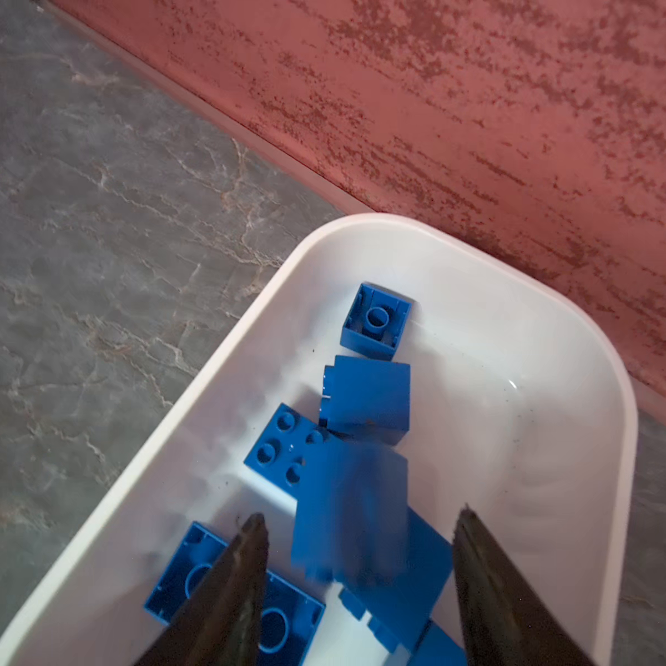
**Would nudging the camera leftward bring the white bowl located at (520,346) closer to the middle of the view?**
no

**Suppose the lens faces north horizontally: is the white bowl located at (520,346) more to the east or west of the image centre?**
east

